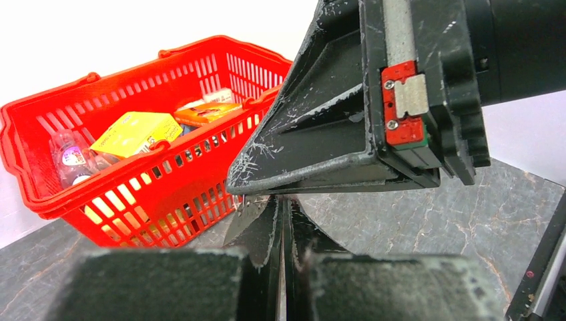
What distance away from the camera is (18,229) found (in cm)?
56.6

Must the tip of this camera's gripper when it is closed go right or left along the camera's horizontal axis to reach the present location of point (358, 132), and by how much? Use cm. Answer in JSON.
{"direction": "right", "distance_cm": 2.5}

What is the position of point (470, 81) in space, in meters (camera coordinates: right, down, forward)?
(0.039, -0.017, 0.061)

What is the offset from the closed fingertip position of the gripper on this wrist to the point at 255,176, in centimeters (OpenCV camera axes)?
(-1.2, -1.2, -2.7)

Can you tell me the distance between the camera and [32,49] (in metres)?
0.480

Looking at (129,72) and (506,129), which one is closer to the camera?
(129,72)

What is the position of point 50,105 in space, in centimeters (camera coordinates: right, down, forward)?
(-42.7, -9.9, 51.4)

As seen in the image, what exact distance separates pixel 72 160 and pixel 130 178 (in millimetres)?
172

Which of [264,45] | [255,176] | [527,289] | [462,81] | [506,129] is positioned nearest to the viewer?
[462,81]

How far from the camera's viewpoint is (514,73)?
0.076 metres

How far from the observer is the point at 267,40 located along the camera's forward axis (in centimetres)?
79.0

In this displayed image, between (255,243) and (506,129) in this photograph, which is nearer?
(255,243)

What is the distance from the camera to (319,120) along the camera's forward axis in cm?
10.6

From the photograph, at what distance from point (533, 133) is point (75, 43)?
3.102ft

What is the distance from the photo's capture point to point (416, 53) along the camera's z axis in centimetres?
6.3

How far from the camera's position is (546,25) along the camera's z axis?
0.221 ft

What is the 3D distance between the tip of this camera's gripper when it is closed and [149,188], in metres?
0.315

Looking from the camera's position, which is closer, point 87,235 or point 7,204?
point 87,235

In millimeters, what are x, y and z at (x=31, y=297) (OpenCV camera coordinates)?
(-430, 228, 480)

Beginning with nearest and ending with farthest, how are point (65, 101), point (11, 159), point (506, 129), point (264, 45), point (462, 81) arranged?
point (462, 81) < point (11, 159) < point (65, 101) < point (506, 129) < point (264, 45)

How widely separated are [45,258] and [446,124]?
2.304 feet

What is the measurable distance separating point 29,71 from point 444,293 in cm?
66.8

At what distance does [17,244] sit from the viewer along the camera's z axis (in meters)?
0.561

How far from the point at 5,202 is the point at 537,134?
3.575 feet

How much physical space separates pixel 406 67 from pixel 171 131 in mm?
496

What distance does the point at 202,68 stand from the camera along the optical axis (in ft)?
2.244

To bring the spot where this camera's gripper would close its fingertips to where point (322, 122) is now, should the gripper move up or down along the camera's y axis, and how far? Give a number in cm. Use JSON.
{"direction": "up", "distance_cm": 3.3}
